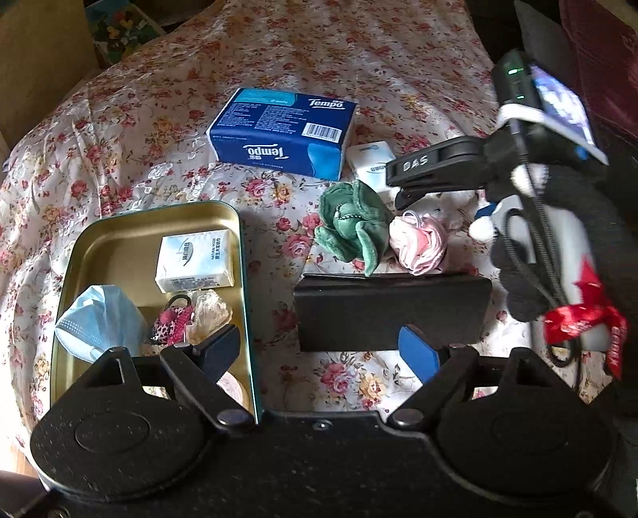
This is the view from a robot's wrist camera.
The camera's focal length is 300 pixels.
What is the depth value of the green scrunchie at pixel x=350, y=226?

24.6 centimetres, roughly.

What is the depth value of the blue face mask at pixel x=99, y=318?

18.3 centimetres, roughly.

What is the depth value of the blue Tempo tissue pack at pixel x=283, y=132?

28.6 centimetres, roughly.

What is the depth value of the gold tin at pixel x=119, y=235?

28.3 centimetres, roughly.

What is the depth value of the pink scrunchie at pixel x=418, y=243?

21.9 centimetres, roughly.

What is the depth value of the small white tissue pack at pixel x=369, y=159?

31.1 centimetres, roughly.

